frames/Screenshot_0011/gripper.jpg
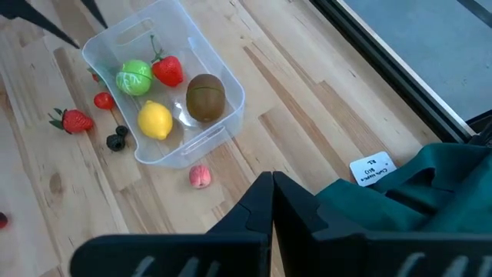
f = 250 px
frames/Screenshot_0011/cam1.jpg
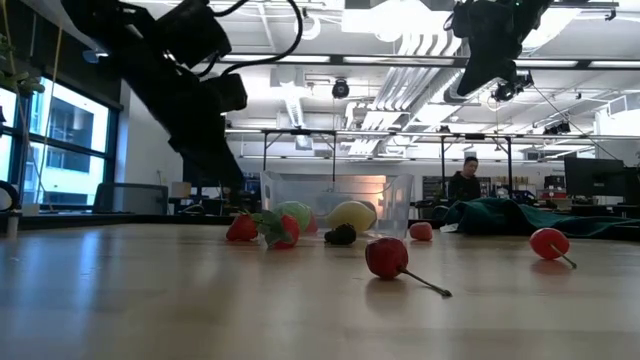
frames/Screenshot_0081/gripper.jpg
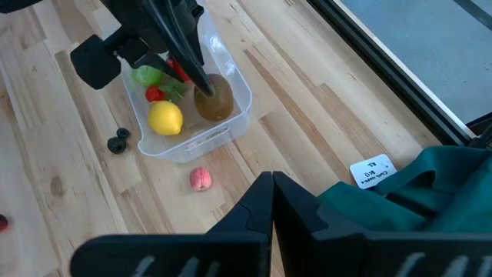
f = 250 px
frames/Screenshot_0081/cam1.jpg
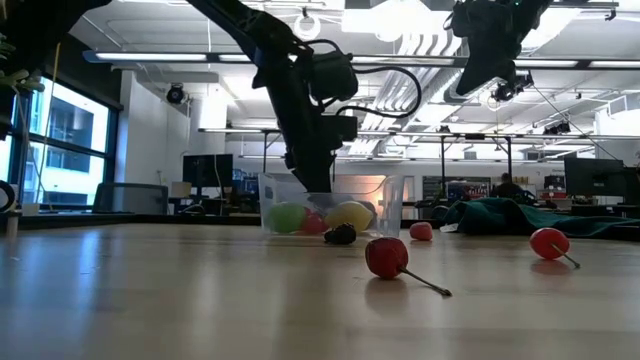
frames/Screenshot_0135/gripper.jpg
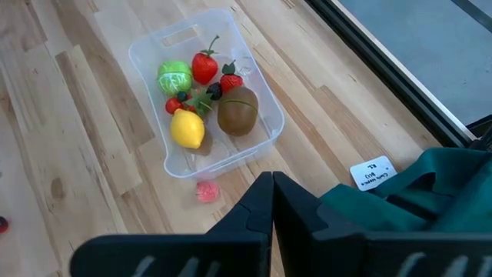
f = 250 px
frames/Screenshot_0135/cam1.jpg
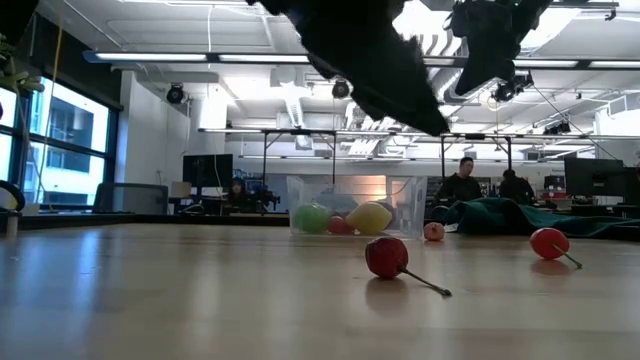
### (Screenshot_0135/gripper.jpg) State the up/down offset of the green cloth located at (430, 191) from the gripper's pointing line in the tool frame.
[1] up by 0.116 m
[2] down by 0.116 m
2

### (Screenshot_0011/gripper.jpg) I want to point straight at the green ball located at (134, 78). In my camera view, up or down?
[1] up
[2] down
1

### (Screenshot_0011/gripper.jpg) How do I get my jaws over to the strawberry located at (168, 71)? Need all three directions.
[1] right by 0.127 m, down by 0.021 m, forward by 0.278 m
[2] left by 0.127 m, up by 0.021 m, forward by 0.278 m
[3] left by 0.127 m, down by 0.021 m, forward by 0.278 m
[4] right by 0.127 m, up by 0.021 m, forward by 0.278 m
2

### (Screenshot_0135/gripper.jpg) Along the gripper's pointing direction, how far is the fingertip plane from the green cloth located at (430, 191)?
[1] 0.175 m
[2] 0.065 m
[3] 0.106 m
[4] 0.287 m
1

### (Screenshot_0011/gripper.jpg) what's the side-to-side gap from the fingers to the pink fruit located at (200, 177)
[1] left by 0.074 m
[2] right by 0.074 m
1

